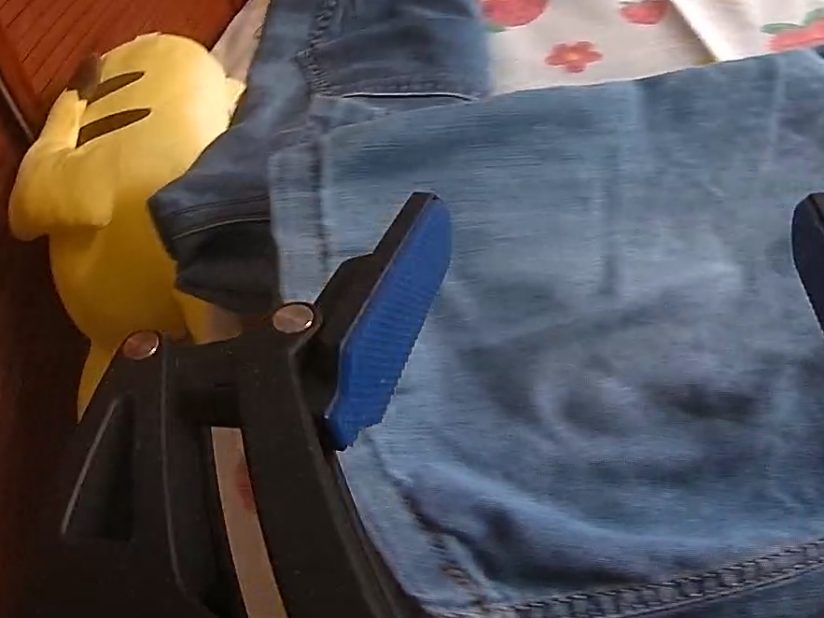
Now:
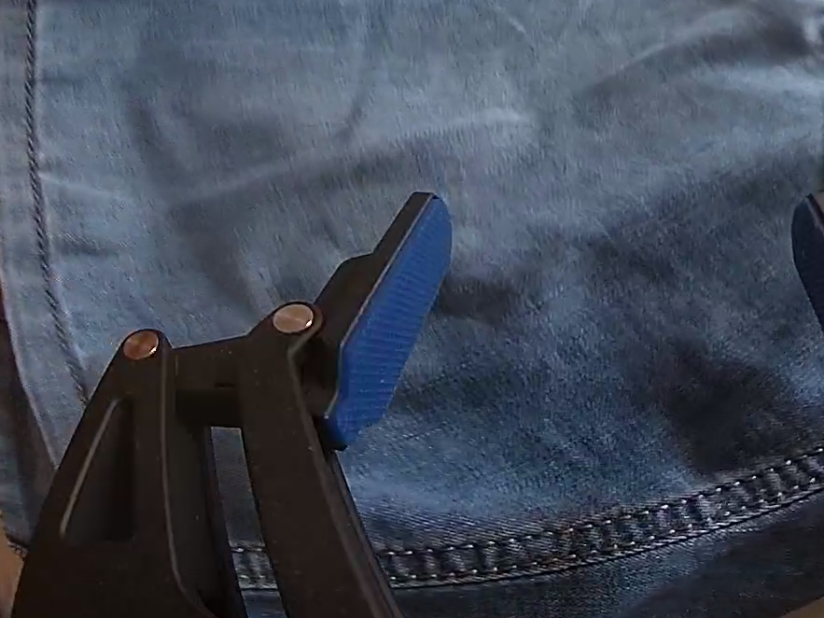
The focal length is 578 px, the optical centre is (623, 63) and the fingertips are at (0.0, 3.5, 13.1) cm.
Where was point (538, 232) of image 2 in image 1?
[765, 357]
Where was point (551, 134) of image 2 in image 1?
[755, 282]
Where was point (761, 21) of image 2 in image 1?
out of view
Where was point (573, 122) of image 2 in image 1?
[771, 271]
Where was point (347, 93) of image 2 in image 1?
[598, 255]
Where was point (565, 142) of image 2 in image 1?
[766, 287]
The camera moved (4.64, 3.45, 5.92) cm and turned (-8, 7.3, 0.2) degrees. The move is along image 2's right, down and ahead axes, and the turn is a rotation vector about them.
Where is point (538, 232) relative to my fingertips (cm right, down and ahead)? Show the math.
In image 1: (765, 357)
Lens distortion: too large to triangulate
Estimated depth ~ 14.3 cm
Right of the camera ~ -2.2 cm
Down from the camera ~ 4.4 cm
Offset = (right, down, depth) - fingertips = (-2.2, 4.4, 14.3) - (0.0, 3.5, 13.1) = (-2.2, 0.9, 1.2) cm
Between the fingers? maybe
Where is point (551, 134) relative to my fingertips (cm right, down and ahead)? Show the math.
In image 1: (755, 282)
Lens distortion: too large to triangulate
Estimated depth ~ 17.1 cm
Right of the camera = (x - centre x) * depth / focal length = (551 - 623) * 17.1 / 578 = -2.1 cm
Down from the camera = (y - centre y) * depth / focal length = (134 - 63) * 17.1 / 578 = 2.1 cm
Offset = (right, down, depth) - fingertips = (-2.1, 2.1, 17.1) - (0.0, 3.5, 13.1) = (-2.1, -1.4, 4.0) cm
Between the fingers? no
